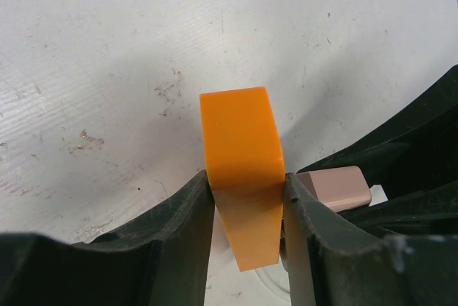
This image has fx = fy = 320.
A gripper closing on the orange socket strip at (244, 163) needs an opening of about 0.030 meters.
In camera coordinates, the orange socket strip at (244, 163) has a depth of 0.123 meters.
